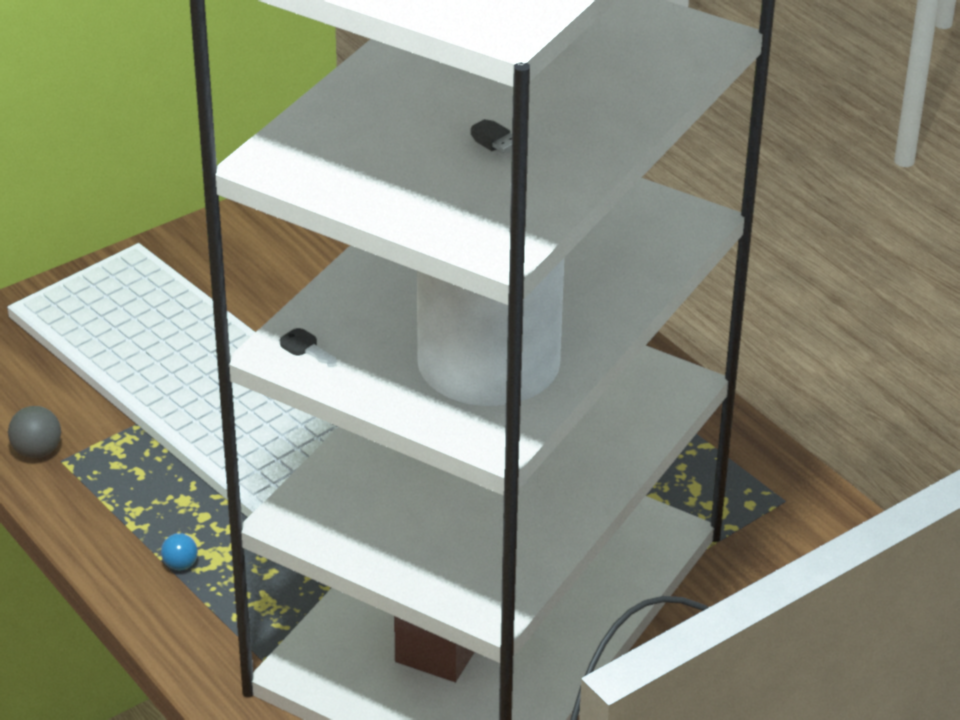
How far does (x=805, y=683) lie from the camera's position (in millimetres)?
1196

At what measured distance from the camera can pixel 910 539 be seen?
1183 millimetres

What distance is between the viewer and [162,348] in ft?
6.249

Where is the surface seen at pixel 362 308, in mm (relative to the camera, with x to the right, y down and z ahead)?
(-73, -32, 1502)

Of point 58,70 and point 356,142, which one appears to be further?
point 58,70

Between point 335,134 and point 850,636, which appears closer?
point 850,636

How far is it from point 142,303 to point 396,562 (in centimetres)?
50.5

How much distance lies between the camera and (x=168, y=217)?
223.6 cm

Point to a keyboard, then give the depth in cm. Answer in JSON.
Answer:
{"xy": [168, 368], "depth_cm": 188.6}

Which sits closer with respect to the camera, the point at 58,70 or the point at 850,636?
the point at 850,636

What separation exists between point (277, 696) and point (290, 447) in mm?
246

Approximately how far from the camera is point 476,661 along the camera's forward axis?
1.653 metres

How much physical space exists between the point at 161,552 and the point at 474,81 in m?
0.472

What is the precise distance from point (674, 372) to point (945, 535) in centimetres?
48.8

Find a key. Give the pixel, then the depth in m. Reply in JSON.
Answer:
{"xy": [305, 345], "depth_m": 1.467}

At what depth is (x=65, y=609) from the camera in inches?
95.81

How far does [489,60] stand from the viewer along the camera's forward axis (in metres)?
1.212

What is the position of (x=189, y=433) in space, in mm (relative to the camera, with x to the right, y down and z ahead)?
(-220, 56, 1827)

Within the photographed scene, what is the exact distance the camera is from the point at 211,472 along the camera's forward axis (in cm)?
179.8
